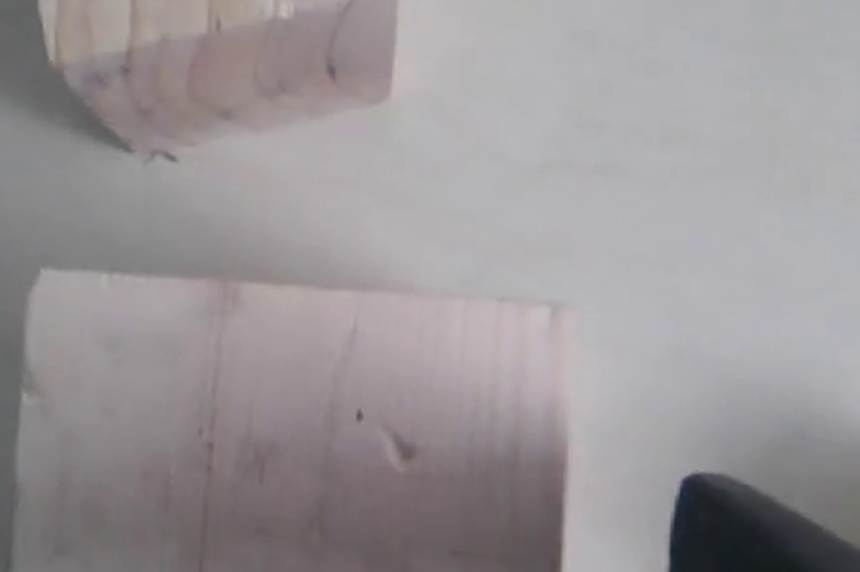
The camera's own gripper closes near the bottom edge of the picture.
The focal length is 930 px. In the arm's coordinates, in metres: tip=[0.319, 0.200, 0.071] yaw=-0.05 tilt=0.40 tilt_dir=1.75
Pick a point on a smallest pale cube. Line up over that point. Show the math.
Smallest pale cube: at (213, 6)
Going straight down, the gripper lands at: (309, 540)
Offset right in the image ≈ -0.019 m
Offset up in the image ≈ 0.083 m
Image right, in the arm's axes = (cos(yaw), sin(yaw)) = (cos(-0.05), sin(-0.05)) = (0.999, -0.050)
Image up, in the arm's axes = (-sin(yaw), cos(yaw)) = (0.050, 0.999)
Move = offset right × image right + offset up × image up = -0.019 × (0.999, -0.050) + 0.083 × (0.050, 0.999) = (-0.015, 0.084) m
Goal = tip + move = (0.319, 0.200) + (-0.015, 0.084) = (0.304, 0.284) m
Distance to move = √((-0.015)² + 0.084²) = 0.085 m
Lined up to begin with (within 0.02 m)? 0.085 ≥ 0.02, so no
